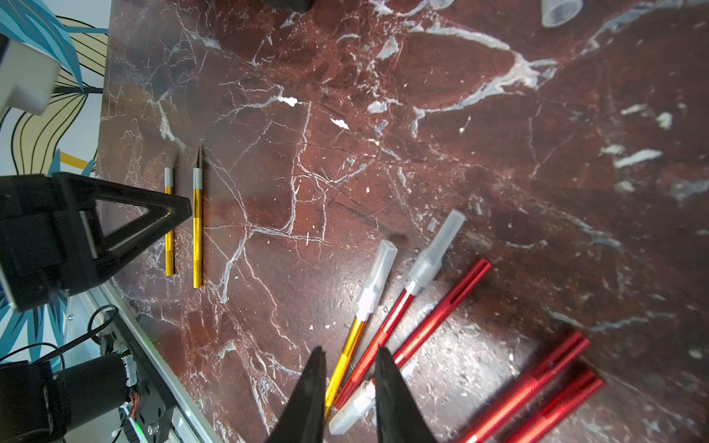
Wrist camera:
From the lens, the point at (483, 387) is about 5.0 inches away.
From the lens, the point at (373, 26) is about 6.1 inches away.
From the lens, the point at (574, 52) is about 4.2 inches away.
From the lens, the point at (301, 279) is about 7.4 inches away.
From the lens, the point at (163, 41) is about 11.6 inches away.
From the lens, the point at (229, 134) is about 9.1 inches away.
